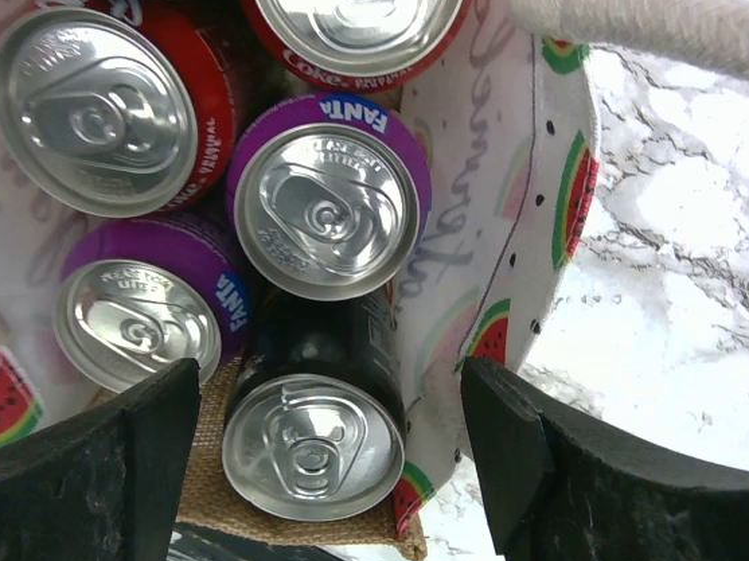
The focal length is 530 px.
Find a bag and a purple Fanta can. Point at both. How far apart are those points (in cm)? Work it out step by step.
Bag: at (500, 115), depth ≈ 14.9 cm
Purple Fanta can: at (153, 291), depth ≈ 16.1 cm
Gap across the image ≈ 11.4 cm
Depth gap = 16.1 − 14.9 = 1.2 cm
Total distance = √(gap across the image² + depth gap²) = √(11.4² + 1.2²) = 11.5 cm
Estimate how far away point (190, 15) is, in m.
0.14
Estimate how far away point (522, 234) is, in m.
0.14
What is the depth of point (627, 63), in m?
0.24
